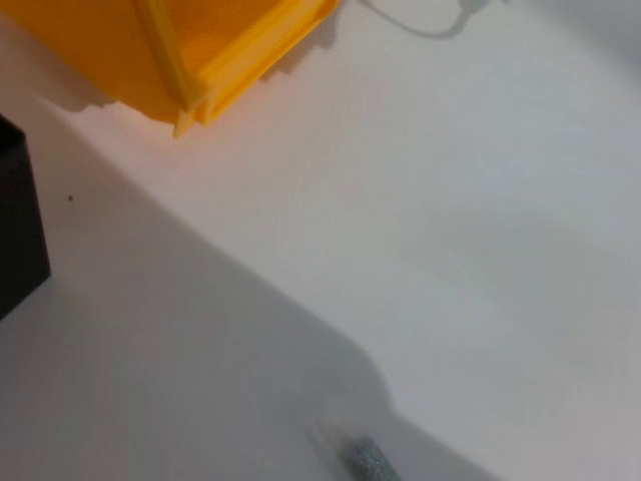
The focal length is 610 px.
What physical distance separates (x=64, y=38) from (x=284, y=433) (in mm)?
191

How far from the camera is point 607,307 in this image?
0.329 m

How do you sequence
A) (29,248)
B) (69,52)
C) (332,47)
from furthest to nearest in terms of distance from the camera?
(332,47) > (69,52) > (29,248)

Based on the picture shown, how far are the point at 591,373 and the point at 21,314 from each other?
0.265 meters

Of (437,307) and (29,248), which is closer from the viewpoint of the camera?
(29,248)

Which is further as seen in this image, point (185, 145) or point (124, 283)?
point (185, 145)

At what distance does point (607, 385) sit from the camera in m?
0.310

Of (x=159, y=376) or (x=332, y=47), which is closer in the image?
(x=159, y=376)

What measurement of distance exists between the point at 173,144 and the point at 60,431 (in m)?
0.133

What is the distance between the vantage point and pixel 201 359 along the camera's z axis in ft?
0.827

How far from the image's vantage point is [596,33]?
41.6 cm

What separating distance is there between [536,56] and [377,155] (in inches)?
5.74

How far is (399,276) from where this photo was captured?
296 mm

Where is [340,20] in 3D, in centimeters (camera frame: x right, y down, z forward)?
(1.5, -12.7, 34.9)

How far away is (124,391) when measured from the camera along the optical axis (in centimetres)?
23.9

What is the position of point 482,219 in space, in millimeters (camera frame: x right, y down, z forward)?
(90, -12, 326)

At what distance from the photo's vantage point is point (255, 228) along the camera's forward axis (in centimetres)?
28.2

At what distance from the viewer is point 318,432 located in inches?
10.05

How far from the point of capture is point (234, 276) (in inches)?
10.65

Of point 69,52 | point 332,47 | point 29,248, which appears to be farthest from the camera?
point 332,47

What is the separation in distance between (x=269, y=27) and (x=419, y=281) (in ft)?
0.447

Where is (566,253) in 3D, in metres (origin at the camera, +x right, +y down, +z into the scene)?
(0.137, 0.005, 0.334)

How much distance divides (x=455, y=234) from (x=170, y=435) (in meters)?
0.170
